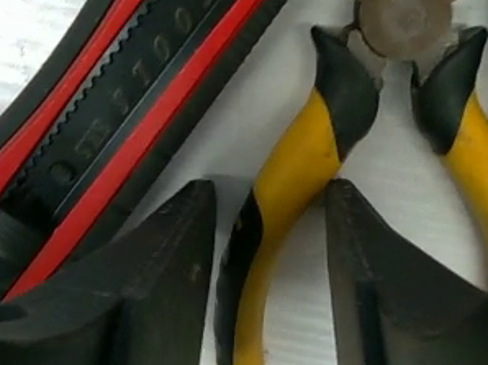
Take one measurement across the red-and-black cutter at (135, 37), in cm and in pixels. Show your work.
Real size ≈ 3.0 cm
Endpoints: (89, 0), (211, 99)
Apparent size = sqrt((211 - 89)^2 + (99 - 0)^2) = 157 px
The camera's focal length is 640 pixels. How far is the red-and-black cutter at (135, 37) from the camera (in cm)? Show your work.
Depth = focal length * real size / apparent size = 640 * 3.0 / 157 = 12.2 cm
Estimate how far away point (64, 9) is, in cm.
13.5
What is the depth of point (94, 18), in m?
0.12
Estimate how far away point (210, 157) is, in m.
0.15
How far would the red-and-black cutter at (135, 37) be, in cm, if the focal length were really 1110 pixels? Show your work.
Depth = focal length * real size / apparent size = 1110 * 3.0 / 157 = 21.2 cm
